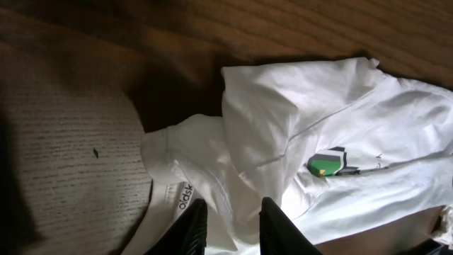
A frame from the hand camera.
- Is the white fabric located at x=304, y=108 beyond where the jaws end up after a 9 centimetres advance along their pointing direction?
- Yep
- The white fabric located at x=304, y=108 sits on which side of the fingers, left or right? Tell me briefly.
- Right, no doubt.
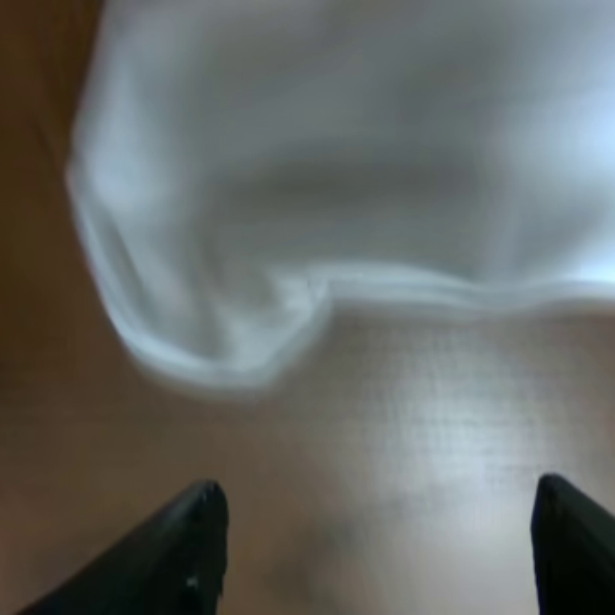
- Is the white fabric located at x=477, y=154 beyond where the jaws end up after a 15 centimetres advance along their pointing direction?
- Nope
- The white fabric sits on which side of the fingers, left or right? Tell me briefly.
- Right, no doubt.
